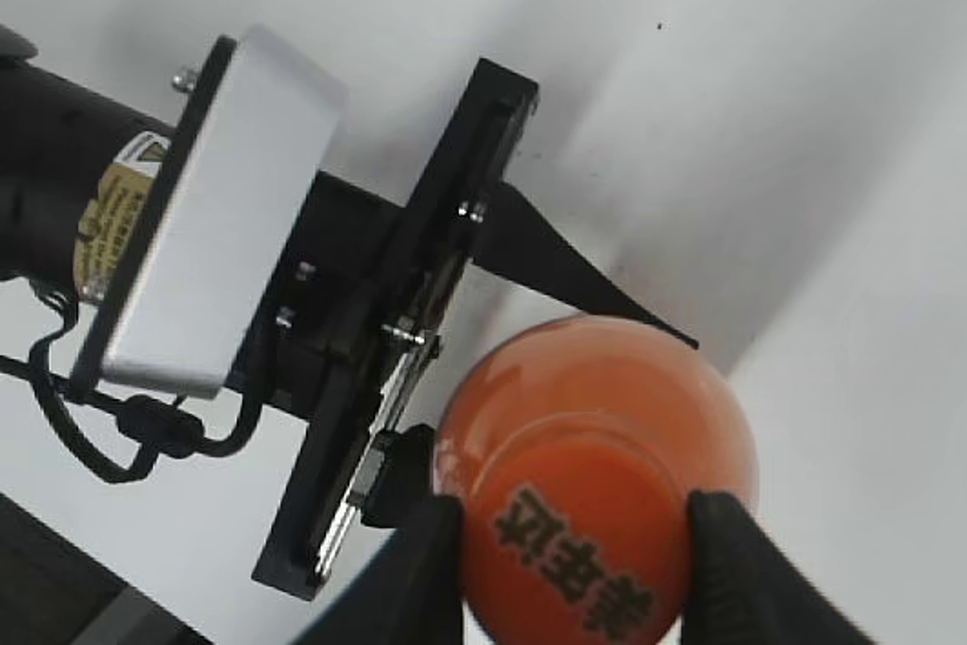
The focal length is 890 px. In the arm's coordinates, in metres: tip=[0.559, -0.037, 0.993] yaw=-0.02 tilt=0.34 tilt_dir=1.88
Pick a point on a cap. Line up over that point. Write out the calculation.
Cap: pixel (578, 551)
Spot straight below the gripper: (578, 566)
Gap right in the image ≈ 0.001 m
Gap up in the image ≈ 0.007 m
Image right, in the arm's axes = (cos(yaw), sin(yaw)) = (cos(-0.02), sin(-0.02)) = (1.000, -0.020)
Image up, in the arm's axes = (-sin(yaw), cos(yaw)) = (0.020, 1.000)
Move = gap right × image right + gap up × image up = 0.001 × (1.000, -0.020) + 0.007 × (0.020, 1.000) = (0.001, 0.007) m
Target = tip + move = (0.559, -0.037) + (0.001, 0.007) = (0.560, -0.030) m
Distance to move = √(0.001² + 0.007²) = 0.007 m
Lined up before the move (within 0.02 m)? 0.007 < 0.02, so yes
